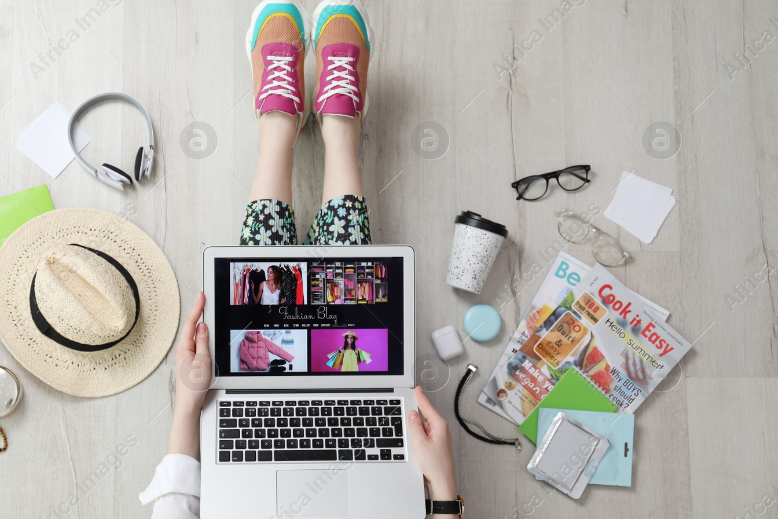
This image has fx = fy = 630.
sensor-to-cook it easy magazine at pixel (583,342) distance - 114 cm.
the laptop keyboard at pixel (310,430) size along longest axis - 27 cm.
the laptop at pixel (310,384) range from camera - 95 cm.
